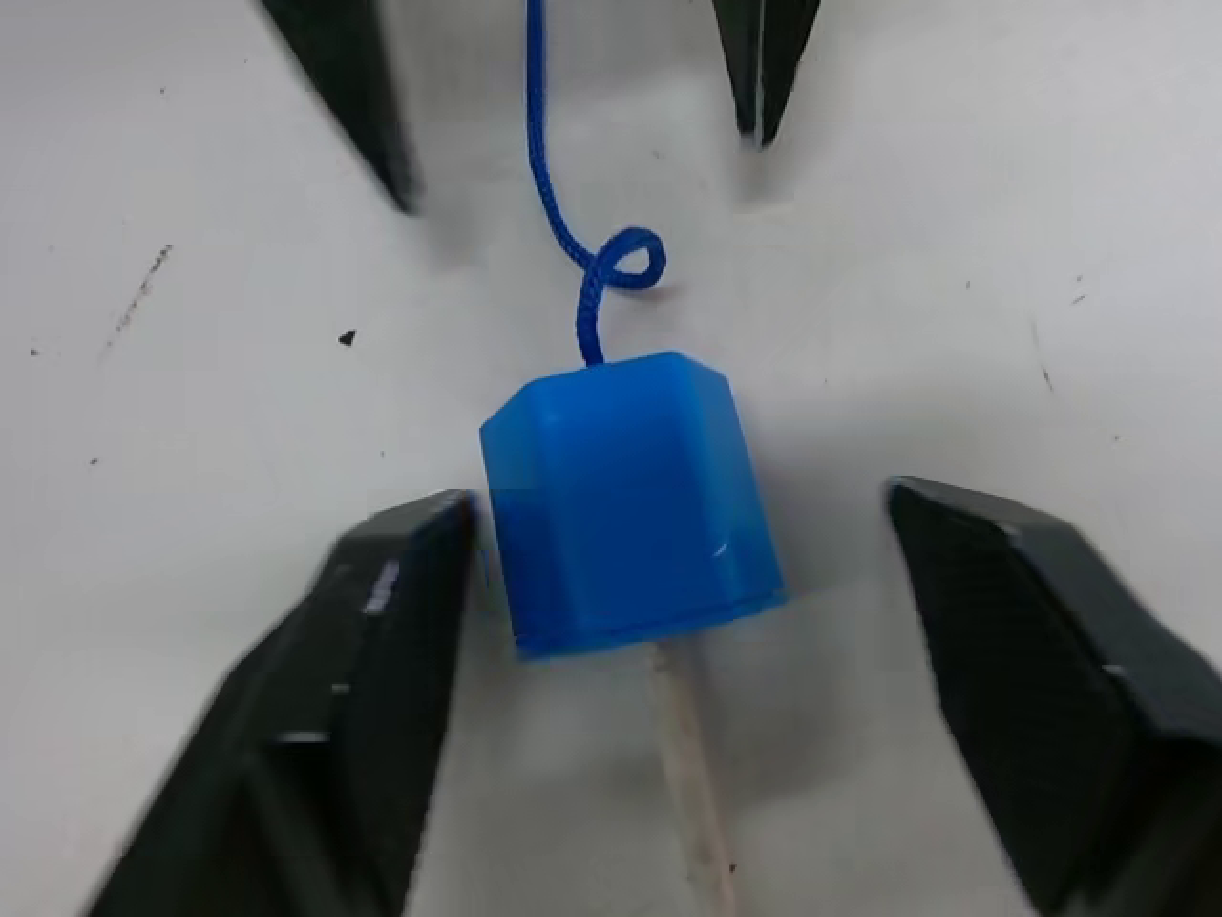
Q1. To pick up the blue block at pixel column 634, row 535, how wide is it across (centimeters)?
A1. 3.2 cm

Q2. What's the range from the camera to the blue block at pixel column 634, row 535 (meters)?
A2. 0.079 m

